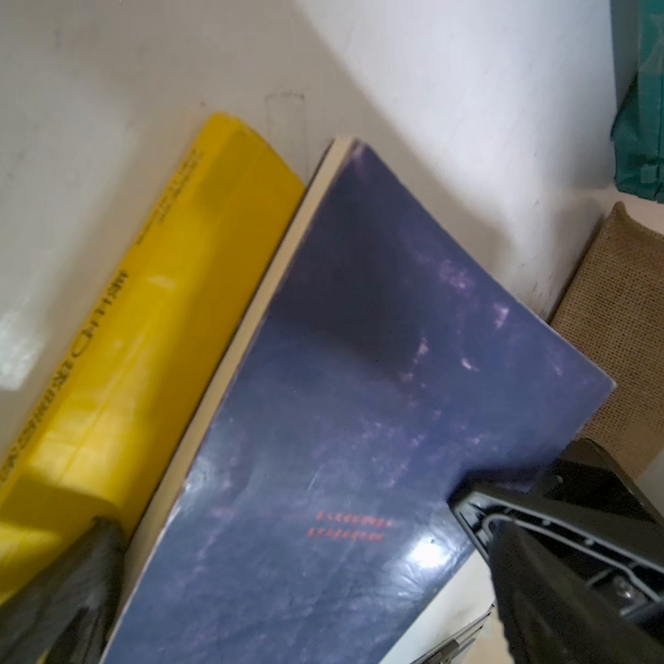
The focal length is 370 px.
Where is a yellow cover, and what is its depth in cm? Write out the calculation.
Location: (89, 455)
Edge pixels: (49, 382), (171, 456)
Size in pixels = sqrt((171 - 49)^2 + (456 - 382)^2) = 143 px
Actual size: about 3.3 cm
Distance = focal length * actual size / size in pixels = 370 * 3.3 / 143 = 8.5 cm
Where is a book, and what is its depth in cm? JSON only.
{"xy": [392, 381], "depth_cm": 11.3}
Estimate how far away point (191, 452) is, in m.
0.093
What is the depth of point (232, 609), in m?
0.121
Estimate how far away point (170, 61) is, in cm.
7.6
